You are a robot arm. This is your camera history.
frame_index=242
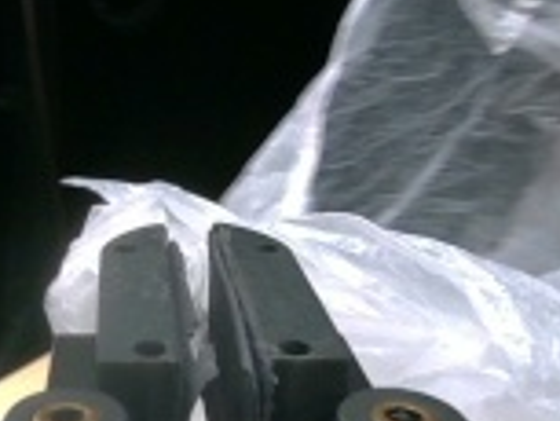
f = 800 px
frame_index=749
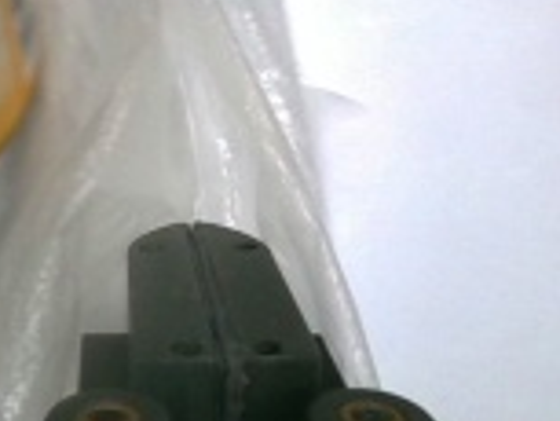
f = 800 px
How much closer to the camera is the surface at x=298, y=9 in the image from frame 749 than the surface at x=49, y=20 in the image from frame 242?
1.40 m
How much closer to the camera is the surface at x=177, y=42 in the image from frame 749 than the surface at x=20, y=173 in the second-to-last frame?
1.47 m
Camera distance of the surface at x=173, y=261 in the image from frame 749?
0.10 m
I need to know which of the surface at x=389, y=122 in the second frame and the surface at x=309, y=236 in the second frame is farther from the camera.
The surface at x=389, y=122 in the second frame
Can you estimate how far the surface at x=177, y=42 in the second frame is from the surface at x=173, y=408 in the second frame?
0.08 m
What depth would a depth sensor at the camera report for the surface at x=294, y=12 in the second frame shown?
0.16 m
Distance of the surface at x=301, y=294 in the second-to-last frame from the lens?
0.09 m
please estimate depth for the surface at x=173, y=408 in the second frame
0.08 m
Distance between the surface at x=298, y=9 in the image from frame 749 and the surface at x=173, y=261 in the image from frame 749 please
0.08 m
